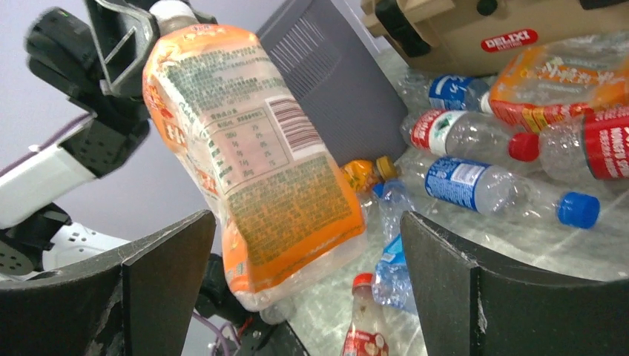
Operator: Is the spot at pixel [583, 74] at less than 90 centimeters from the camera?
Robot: yes
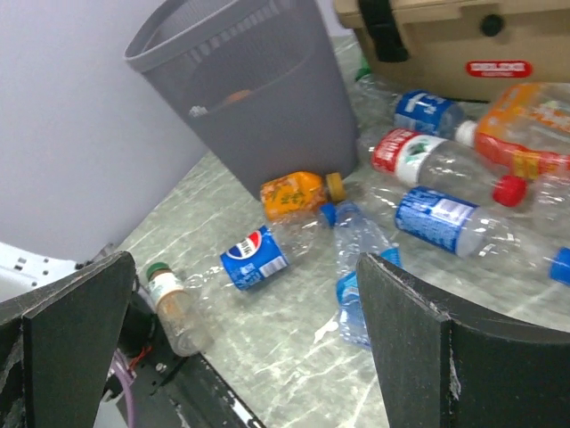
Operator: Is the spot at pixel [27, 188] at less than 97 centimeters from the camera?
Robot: yes
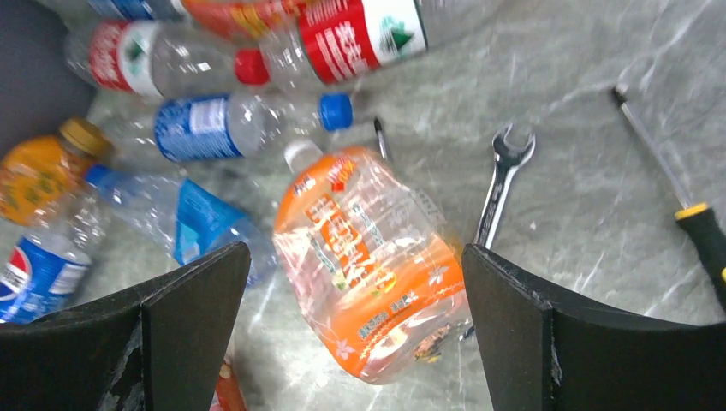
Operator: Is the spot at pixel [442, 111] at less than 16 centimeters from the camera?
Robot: no
